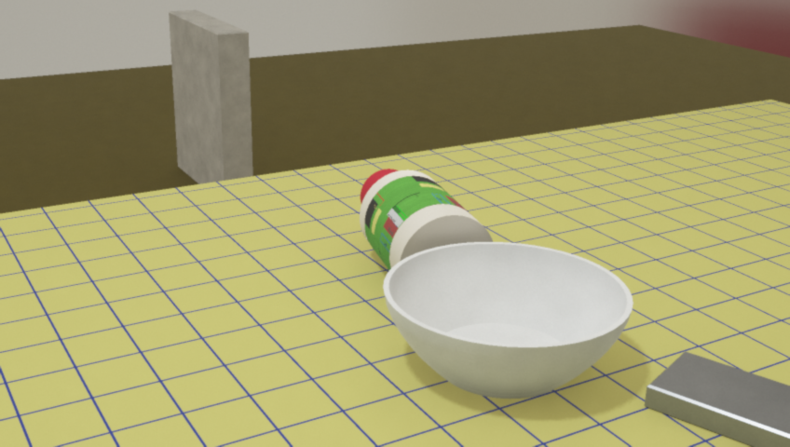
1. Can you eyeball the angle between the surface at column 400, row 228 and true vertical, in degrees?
36°
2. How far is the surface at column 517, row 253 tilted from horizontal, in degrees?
77°
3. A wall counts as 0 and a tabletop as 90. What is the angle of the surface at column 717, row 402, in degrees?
90°
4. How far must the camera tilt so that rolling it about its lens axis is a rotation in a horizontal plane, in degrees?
69°
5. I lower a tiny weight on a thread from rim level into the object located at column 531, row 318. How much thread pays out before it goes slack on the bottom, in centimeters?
3.1 centimetres
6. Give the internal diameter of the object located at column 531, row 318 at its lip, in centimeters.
9.6 centimetres
